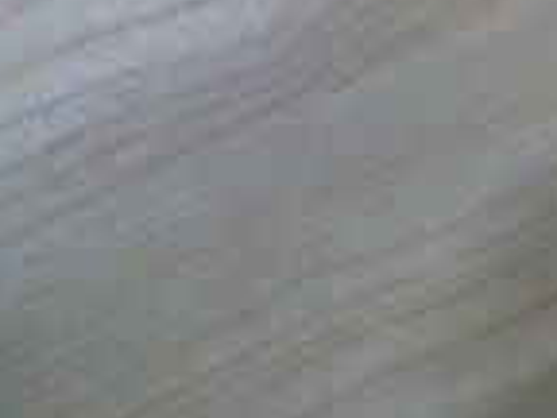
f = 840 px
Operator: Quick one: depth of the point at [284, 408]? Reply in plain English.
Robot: Seen from the camera, the point at [284, 408] lies at a depth of 3.7 in.
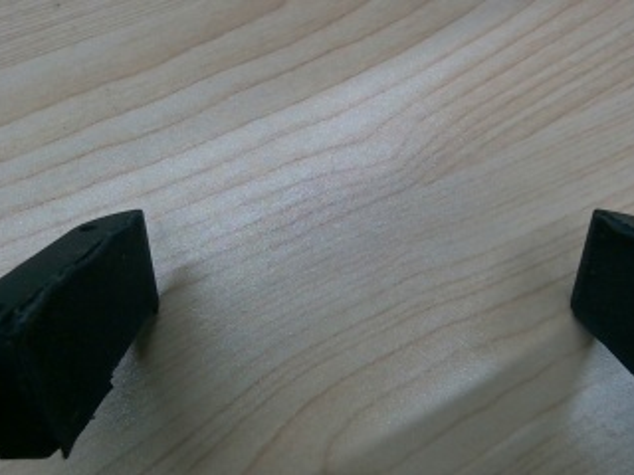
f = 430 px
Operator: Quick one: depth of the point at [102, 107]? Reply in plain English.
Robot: Seen from the camera, the point at [102, 107] lies at a depth of 4.7 in.
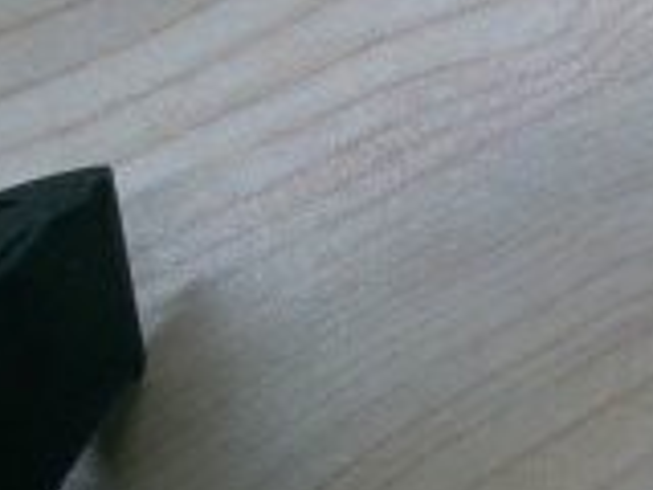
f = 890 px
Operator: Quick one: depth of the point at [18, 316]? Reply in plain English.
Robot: Seen from the camera, the point at [18, 316] lies at a depth of 3.0 in.
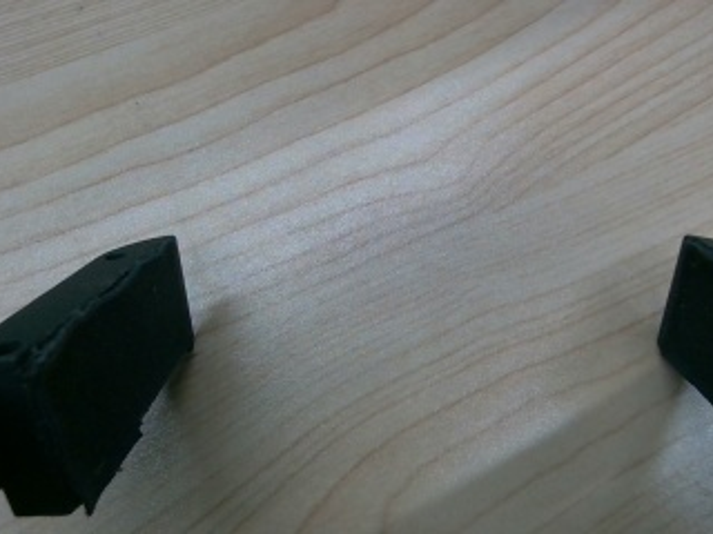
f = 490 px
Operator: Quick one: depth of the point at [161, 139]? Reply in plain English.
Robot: Seen from the camera, the point at [161, 139] lies at a depth of 4.7 in.
